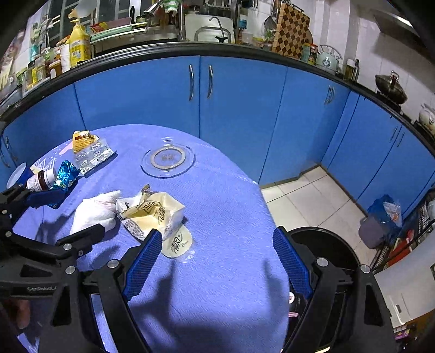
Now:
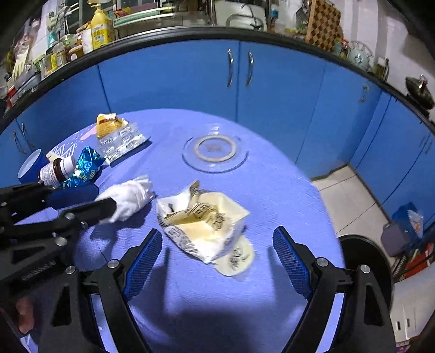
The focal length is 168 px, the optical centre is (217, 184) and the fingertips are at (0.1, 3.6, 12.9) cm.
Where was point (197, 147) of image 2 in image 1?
[153, 157]
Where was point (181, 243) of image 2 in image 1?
[134, 232]
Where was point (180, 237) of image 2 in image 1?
[133, 227]
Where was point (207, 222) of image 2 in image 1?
[154, 216]
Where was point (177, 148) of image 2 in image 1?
[137, 159]
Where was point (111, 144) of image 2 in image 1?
[84, 157]
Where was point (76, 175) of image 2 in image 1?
[57, 184]
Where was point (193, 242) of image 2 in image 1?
[143, 231]
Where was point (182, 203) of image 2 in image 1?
[136, 202]
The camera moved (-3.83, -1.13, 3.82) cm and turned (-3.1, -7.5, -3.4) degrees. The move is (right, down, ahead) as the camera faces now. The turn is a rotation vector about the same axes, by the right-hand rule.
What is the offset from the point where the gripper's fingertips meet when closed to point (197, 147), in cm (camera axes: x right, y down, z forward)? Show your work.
In image 1: (153, 157)
Lens distortion: too large to triangulate
Depth by eye ≈ 22.4 cm
Right of the camera ≈ -2.7 cm
Down from the camera ≈ -5.1 cm
Offset = (right, down, depth) - fingertips = (-2.7, -5.1, 22.4) - (0.1, 3.6, 12.9) = (-2.8, -8.7, 9.5) cm
Between the fingers? no
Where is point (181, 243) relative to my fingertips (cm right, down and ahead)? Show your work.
In image 1: (134, 232)
Lens distortion: large, but it mostly cancels out here
With the camera's turn undone = (134, 232) rotated by (3.1, 7.5, 3.4) degrees = (158, 216)
Shift in y = 216 - 243 = -27 px
Pixels from centre = 216 - 184 = 32 px
Depth = (focal length × move down - pixels from centre × move ahead) / shift = (168 × (-1.13) - 32 × 3.82) / (-27) = (-189.84 - 122.24) / (-27) = -312.08 / (-27) = 11.6 cm
Right of the camera ≈ -2.6 cm
Down from the camera ≈ 4.4 cm
Offset = (right, down, depth) - fingertips = (-2.6, 4.4, 11.6) - (0.1, 3.6, 12.9) = (-2.7, 0.8, -1.3) cm
Between the fingers? maybe
